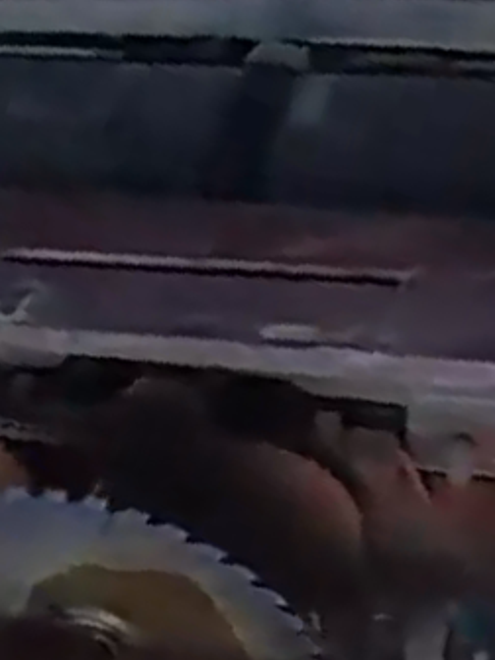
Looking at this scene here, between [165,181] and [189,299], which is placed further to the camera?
[165,181]

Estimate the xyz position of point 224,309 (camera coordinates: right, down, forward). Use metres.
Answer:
(-0.019, -0.017, 1.019)

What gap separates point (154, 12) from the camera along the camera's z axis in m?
1.529

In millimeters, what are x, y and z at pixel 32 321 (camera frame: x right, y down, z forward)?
(-180, -7, 1036)

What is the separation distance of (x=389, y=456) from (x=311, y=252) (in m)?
0.193

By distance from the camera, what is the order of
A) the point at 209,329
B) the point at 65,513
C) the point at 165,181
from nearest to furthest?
the point at 65,513, the point at 209,329, the point at 165,181

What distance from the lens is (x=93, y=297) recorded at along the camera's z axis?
1044 millimetres

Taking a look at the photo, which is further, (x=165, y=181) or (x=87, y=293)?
(x=165, y=181)

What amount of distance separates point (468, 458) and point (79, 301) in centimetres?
34.4

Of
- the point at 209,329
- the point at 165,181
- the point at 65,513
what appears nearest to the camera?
the point at 65,513

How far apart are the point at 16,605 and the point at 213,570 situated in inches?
6.62

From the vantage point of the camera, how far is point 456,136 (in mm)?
1458

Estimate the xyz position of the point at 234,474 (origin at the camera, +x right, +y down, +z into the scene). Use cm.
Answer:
(-1.1, 11.4, 98.9)

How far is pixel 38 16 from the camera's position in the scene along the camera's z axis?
1542 millimetres

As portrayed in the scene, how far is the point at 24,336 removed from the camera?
1.050 m

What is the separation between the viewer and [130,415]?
1007 mm

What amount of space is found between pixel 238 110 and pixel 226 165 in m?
0.079

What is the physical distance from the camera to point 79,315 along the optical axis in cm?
103.3

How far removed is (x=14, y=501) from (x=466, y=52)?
0.943 meters

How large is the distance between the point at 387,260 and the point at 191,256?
169mm

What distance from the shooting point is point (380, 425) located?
1.042 m

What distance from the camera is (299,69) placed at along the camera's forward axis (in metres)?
1.489
